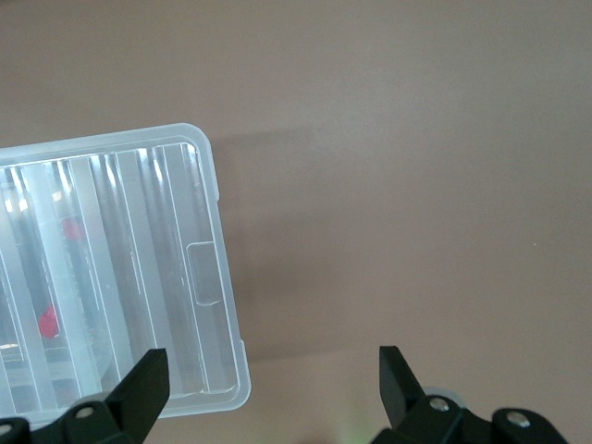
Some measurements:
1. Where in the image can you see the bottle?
The camera can't see the bottle from here.
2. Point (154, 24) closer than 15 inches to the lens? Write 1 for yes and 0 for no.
0
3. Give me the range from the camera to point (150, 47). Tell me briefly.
23.4 inches from the camera.
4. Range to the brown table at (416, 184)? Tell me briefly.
The camera is 24.8 inches from the brown table at (416, 184).
